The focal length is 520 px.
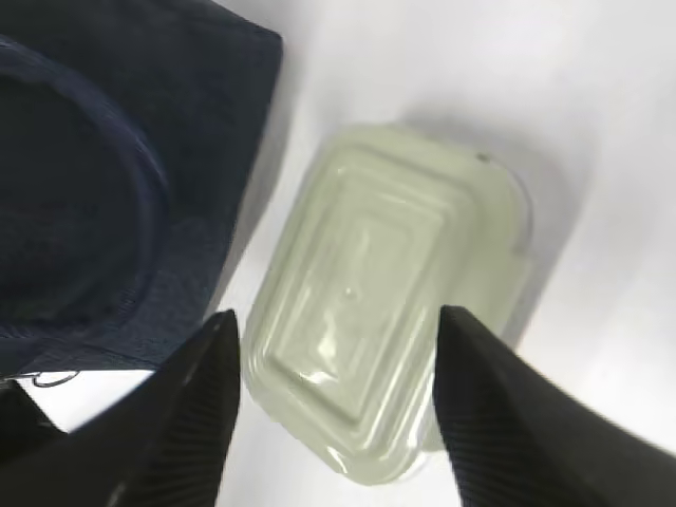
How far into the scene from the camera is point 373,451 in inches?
8.18

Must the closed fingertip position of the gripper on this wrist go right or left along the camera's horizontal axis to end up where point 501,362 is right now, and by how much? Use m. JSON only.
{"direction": "right", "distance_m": 0.029}

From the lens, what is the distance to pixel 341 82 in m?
0.312

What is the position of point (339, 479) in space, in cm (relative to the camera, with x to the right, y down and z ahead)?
(0.0, 13.3, 28.3)

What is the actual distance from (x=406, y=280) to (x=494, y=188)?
0.048m

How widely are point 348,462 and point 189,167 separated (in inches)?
6.69

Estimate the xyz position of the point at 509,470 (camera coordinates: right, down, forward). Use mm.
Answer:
(25, 34, 76)

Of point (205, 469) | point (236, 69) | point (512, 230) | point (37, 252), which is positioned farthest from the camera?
point (236, 69)

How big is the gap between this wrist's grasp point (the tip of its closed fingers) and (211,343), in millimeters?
33

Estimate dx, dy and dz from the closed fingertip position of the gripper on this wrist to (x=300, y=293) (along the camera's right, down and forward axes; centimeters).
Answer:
(-1.7, 0.1, 11.4)

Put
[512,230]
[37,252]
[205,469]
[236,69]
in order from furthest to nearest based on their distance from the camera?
[236,69] → [37,252] → [512,230] → [205,469]

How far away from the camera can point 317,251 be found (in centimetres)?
23.2

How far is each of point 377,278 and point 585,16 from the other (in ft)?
0.511

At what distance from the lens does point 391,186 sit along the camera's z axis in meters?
0.212

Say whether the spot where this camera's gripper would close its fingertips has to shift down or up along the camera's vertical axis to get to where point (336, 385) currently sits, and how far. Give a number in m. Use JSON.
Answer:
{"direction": "down", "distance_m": 0.038}

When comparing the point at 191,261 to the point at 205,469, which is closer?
the point at 205,469

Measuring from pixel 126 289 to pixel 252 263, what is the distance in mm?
84

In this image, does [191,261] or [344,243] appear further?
[191,261]

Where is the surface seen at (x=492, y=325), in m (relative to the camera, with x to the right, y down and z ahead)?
(0.057, 0.035, 0.196)

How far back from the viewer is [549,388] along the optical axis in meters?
0.085

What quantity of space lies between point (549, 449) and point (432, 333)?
5.17 inches

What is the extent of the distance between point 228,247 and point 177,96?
104 millimetres

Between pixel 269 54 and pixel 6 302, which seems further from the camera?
pixel 269 54

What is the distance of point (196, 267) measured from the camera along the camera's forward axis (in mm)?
311

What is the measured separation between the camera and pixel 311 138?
321 mm

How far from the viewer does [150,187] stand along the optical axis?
26.1 cm

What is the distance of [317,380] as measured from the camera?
0.225 m
